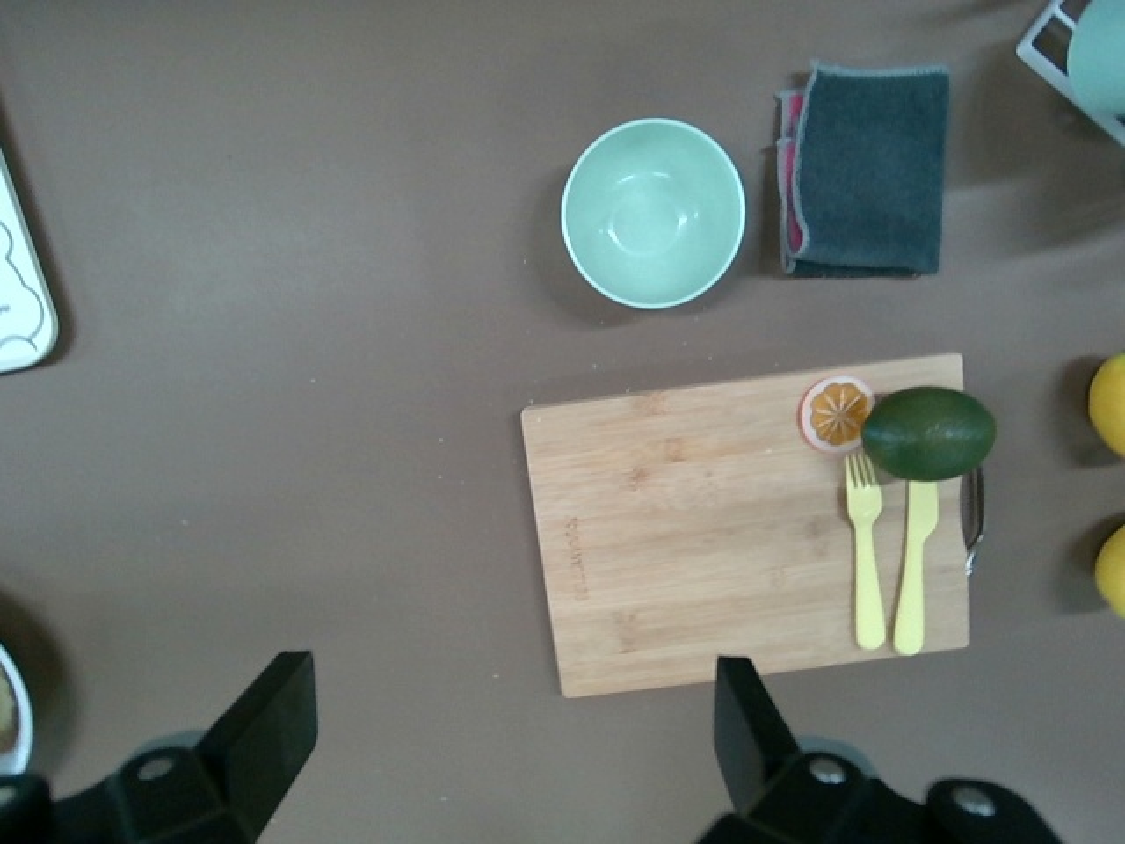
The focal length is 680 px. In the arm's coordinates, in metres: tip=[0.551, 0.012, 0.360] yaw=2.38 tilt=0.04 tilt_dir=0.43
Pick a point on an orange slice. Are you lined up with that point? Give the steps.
Orange slice: at (835, 414)
Spot straight below the gripper: (554, 435)
Offset right in the picture ≈ 0.207 m
Offset up in the picture ≈ 0.015 m
Picture right, in the arm's axes = (cos(yaw), sin(yaw)) = (cos(2.38), sin(2.38)) = (-0.724, 0.690)
Picture up, in the arm's axes = (-sin(yaw), cos(yaw)) = (-0.690, -0.724)
Move = offset right * picture right + offset up * picture up = 0.207 * (-0.724, 0.690) + 0.015 * (-0.690, -0.724) = (-0.160, 0.132) m
Target = tip + move = (0.551, 0.012) + (-0.160, 0.132) = (0.391, 0.144) m
Distance to move = sqrt((-0.160)^2 + 0.132^2) = 0.207 m
Lined up (within 0.02 m)? 0.207 >= 0.02, so no
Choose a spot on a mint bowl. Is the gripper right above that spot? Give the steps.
Mint bowl: at (651, 211)
Spot straight below the gripper: (554, 435)
Offset right in the picture ≈ 0.070 m
Offset up in the picture ≈ 0.160 m
Picture right, in the arm's axes = (cos(yaw), sin(yaw)) = (cos(2.38), sin(2.38)) = (-0.724, 0.690)
Picture up, in the arm's axes = (-sin(yaw), cos(yaw)) = (-0.690, -0.724)
Move = offset right * picture right + offset up * picture up = 0.070 * (-0.724, 0.690) + 0.160 * (-0.690, -0.724) = (-0.161, -0.068) m
Target = tip + move = (0.551, 0.012) + (-0.161, -0.068) = (0.390, -0.056) m
Distance to move = sqrt((-0.161)^2 + (-0.068)^2) = 0.175 m
Lined up (within 0.02 m)? 0.175 >= 0.02, so no
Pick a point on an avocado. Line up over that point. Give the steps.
Avocado: at (930, 435)
Spot straight below the gripper: (554, 435)
Offset right in the picture ≈ 0.250 m
Offset up in the picture ≈ 0.007 m
Picture right, in the arm's axes = (cos(yaw), sin(yaw)) = (cos(2.38), sin(2.38)) = (-0.724, 0.690)
Picture up, in the arm's axes = (-sin(yaw), cos(yaw)) = (-0.690, -0.724)
Move = offset right * picture right + offset up * picture up = 0.250 * (-0.724, 0.690) + 0.007 * (-0.690, -0.724) = (-0.186, 0.167) m
Target = tip + move = (0.551, 0.012) + (-0.186, 0.167) = (0.365, 0.179) m
Distance to move = sqrt((-0.186)^2 + 0.167^2) = 0.250 m
Lined up to begin with (within 0.02 m)? 0.250 >= 0.02, so no
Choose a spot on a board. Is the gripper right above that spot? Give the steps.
Board: at (704, 530)
Spot straight below the gripper: (554, 435)
Offset right in the picture ≈ 0.113 m
Offset up in the picture ≈ -0.075 m
Picture right, in the arm's axes = (cos(yaw), sin(yaw)) = (cos(2.38), sin(2.38)) = (-0.724, 0.690)
Picture up, in the arm's axes = (-sin(yaw), cos(yaw)) = (-0.690, -0.724)
Move = offset right * picture right + offset up * picture up = 0.113 * (-0.724, 0.690) + (-0.075) * (-0.690, -0.724) = (-0.030, 0.132) m
Target = tip + move = (0.551, 0.012) + (-0.030, 0.132) = (0.521, 0.144) m
Distance to move = sqrt((-0.030)^2 + 0.132^2) = 0.135 m
Lined up (within 0.02 m)? 0.135 >= 0.02, so no
